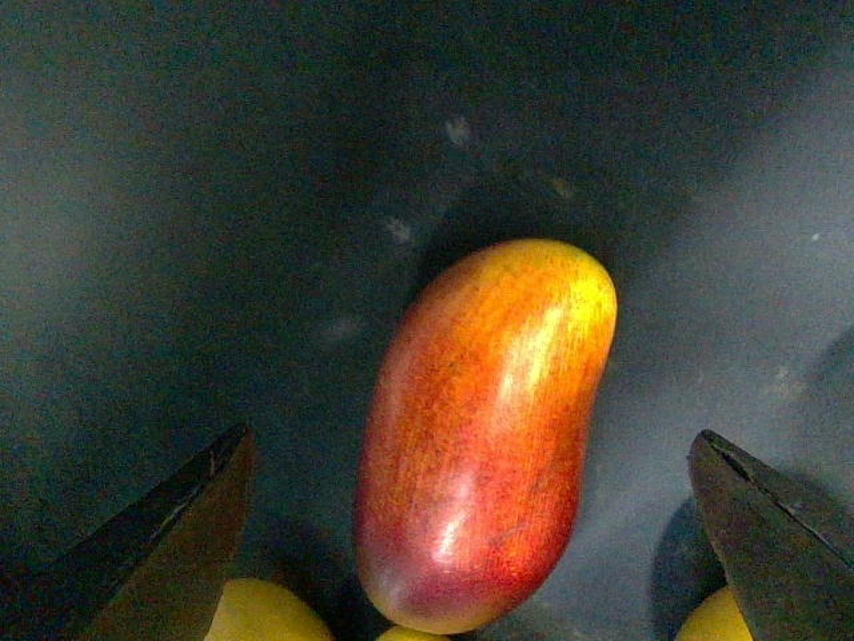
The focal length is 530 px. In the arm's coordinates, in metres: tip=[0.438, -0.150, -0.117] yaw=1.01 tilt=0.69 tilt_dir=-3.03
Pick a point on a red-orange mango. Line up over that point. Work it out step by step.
Red-orange mango: pixel (481, 434)
Where the gripper would land: (511, 424)
Error right in the picture ≈ -0.007 m
Error up in the picture ≈ -0.002 m
Picture right, in the arm's axes = (cos(yaw), sin(yaw)) = (cos(1.01), sin(1.01)) = (0.532, 0.847)
Picture up, in the arm's axes = (-sin(yaw), cos(yaw)) = (-0.847, 0.532)
Move = error right × picture right + error up × picture up = -0.007 × (0.532, 0.847) + (-0.002) × (-0.847, 0.532) = (-0.002, -0.007) m
Target = tip + move = (0.438, -0.150) + (-0.002, -0.007) = (0.436, -0.157) m
Length of the move = √((-0.002)² + (-0.007)²) = 0.007 m
Lined up already (within 0.02 m)? 0.007 < 0.02, so yes
